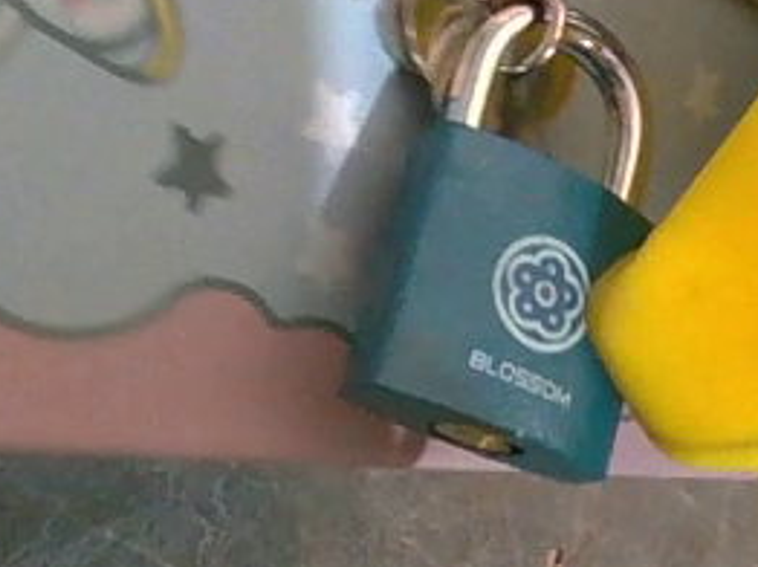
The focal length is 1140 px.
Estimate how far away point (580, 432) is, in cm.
9.2
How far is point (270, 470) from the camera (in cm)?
21.6
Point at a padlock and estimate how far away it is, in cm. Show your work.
Location: (473, 354)
Edge pixels: (467, 445), (598, 25)
Span in pixels = √((598 − 467)² + (445 − 25)²) = 440 px
Actual span ≈ 3.8 cm
Distance from the camera = focal length × actual span ÷ span in pixels = 1140 × 3.8 ÷ 440 = 9.8 cm
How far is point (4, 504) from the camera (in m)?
0.174
